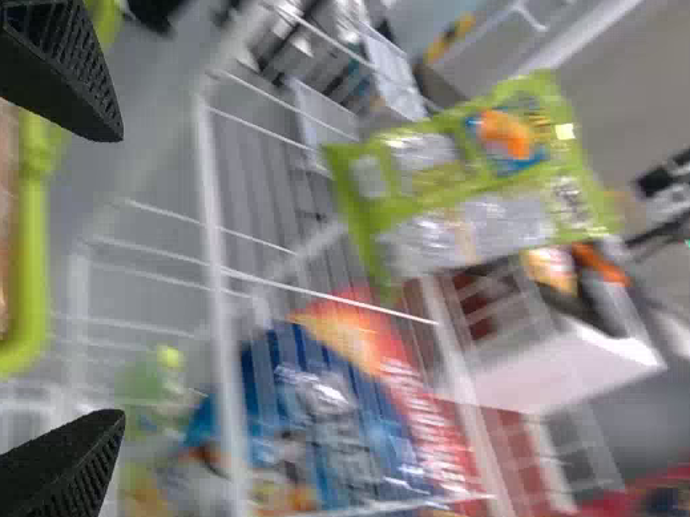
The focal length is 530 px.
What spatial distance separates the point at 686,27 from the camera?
1.782 metres

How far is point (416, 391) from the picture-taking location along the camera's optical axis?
0.454 meters

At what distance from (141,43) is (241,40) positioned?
1.865m

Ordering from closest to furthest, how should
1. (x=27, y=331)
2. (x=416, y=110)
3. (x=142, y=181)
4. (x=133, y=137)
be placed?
1. (x=27, y=331)
2. (x=142, y=181)
3. (x=133, y=137)
4. (x=416, y=110)

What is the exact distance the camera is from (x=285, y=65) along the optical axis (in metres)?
2.572

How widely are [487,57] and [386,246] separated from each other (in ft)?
5.516

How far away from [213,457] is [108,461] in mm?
321

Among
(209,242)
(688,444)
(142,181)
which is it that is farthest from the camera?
(688,444)

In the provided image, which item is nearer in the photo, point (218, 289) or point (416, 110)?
point (218, 289)

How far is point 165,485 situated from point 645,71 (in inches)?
83.25

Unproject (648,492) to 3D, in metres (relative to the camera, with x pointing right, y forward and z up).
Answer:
(0.187, 0.320, -0.145)

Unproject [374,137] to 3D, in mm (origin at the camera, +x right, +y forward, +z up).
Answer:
(27, 495, 113)

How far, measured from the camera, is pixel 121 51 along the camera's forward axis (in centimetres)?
191.0

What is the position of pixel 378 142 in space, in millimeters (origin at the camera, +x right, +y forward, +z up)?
(30, 486, 106)

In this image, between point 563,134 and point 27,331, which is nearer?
point 27,331

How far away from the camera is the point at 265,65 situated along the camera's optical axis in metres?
2.537

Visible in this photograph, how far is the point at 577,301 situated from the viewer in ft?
4.741

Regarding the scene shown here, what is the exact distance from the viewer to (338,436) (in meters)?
0.415

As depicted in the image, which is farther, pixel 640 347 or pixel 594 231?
pixel 640 347

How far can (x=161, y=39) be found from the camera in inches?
82.60

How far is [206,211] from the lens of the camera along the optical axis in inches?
14.67

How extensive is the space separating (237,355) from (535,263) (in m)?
0.972

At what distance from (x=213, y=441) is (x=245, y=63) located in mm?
2288
